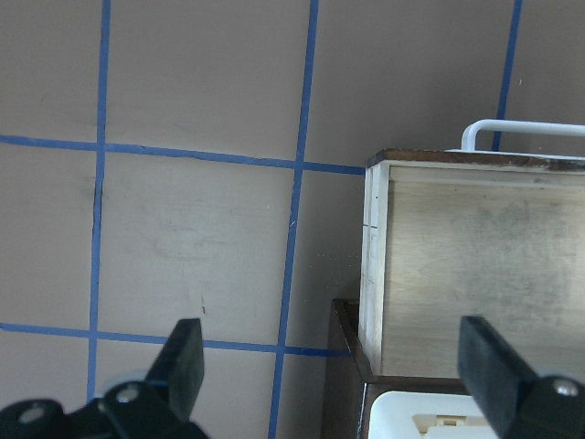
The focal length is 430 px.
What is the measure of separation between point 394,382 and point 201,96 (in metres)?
0.376

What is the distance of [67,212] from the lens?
519 mm

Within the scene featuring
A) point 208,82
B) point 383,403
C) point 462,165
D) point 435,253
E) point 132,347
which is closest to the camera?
point 383,403

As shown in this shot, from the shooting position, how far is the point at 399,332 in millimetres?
419

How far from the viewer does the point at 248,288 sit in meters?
0.538

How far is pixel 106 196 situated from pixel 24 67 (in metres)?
0.175

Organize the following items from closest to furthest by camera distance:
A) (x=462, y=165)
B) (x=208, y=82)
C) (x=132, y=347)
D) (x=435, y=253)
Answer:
(x=462, y=165)
(x=435, y=253)
(x=208, y=82)
(x=132, y=347)

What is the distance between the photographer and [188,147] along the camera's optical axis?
51.5 centimetres

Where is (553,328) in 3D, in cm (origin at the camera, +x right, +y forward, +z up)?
(25.3, 42.4, -11.0)

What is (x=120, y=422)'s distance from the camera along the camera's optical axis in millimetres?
88

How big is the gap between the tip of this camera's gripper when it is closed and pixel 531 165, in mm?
280

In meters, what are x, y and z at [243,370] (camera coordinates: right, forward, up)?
(-0.072, 0.551, -0.197)

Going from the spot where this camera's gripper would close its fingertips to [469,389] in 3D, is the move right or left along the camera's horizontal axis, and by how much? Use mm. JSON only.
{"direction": "right", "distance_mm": 42}

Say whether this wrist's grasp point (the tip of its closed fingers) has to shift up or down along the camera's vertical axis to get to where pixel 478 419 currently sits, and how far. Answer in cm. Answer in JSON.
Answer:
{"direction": "down", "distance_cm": 11.0}

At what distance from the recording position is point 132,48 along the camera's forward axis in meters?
0.499

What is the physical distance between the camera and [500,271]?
0.422 meters

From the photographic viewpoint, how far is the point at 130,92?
505 millimetres

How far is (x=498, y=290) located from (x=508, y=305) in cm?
1.9

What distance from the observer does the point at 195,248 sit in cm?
53.0

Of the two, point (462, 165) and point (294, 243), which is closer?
point (462, 165)

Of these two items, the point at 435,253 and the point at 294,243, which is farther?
the point at 294,243

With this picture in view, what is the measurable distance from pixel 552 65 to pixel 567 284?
0.272 m

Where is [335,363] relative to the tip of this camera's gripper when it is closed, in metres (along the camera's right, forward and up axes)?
(0.029, 0.319, -0.124)

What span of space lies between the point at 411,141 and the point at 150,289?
1.220 ft

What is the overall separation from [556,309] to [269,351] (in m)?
0.330

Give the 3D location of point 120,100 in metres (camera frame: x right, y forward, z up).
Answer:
(-0.213, 0.506, 0.140)
